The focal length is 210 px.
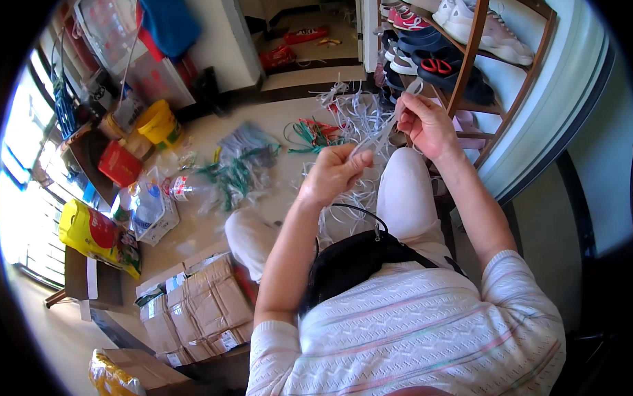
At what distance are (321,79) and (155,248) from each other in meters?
1.62

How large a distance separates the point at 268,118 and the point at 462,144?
115.9 centimetres

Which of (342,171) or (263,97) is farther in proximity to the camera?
(263,97)

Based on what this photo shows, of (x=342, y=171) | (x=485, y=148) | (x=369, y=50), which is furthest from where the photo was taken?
(x=369, y=50)

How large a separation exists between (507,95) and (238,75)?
1.48 metres

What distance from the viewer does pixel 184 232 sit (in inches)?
42.18

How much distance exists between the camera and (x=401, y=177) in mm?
543

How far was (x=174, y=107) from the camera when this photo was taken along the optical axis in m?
1.23

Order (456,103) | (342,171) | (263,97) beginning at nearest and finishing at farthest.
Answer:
(342,171) → (456,103) → (263,97)

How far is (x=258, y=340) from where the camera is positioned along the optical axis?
0.782 feet

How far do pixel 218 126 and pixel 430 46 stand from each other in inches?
54.49

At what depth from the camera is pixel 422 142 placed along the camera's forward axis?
0.28 metres

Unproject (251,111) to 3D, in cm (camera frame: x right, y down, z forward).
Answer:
(-46.6, -61.0, 137.6)

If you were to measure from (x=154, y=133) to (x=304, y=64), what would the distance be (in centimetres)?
129.6

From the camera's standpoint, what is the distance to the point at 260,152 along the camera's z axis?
46.28 inches

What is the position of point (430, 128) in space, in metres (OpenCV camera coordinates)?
(0.159, -0.098, 0.254)

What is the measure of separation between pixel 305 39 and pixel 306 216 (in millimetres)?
2066

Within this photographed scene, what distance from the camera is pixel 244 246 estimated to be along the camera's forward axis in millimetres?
478

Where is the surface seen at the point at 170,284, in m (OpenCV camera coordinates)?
(-0.656, 0.390, 0.726)

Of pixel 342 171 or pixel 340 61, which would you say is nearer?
pixel 342 171

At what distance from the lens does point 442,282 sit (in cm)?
21.4

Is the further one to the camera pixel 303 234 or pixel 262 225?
pixel 262 225

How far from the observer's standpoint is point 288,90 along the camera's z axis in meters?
1.34
